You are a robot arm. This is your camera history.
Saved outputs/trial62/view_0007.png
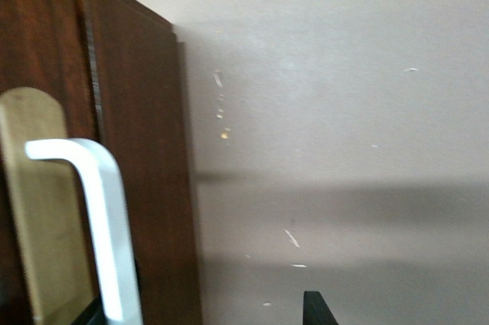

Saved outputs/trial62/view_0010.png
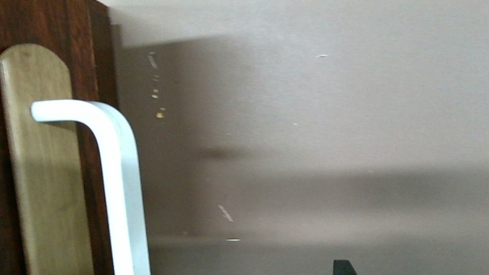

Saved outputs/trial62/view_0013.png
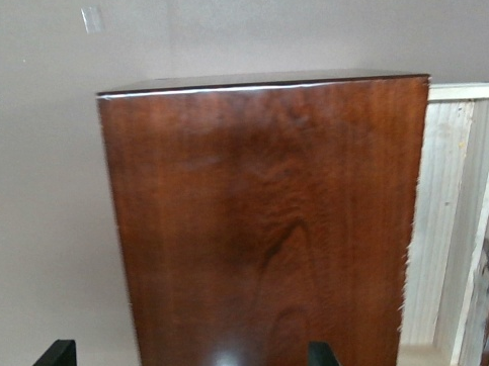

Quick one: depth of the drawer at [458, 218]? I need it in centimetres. 41.9 centimetres.
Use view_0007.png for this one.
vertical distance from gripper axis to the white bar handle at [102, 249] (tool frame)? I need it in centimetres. 4.0 centimetres up.
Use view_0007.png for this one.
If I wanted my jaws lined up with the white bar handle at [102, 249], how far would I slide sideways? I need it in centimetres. 3.8 centimetres to the left.
